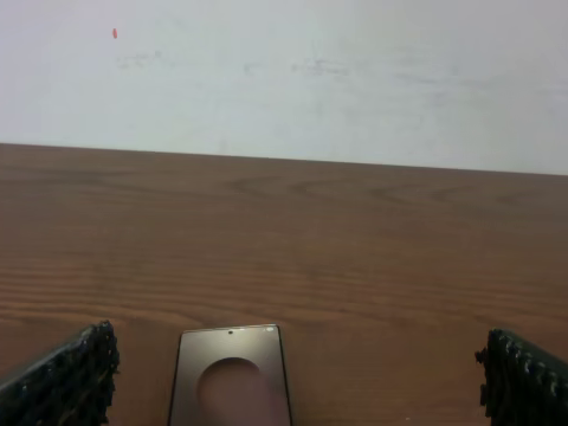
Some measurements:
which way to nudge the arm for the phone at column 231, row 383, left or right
left
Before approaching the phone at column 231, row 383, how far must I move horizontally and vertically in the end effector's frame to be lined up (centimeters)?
5.4 left, 15.3 down
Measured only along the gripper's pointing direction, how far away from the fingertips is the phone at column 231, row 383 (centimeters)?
11.7
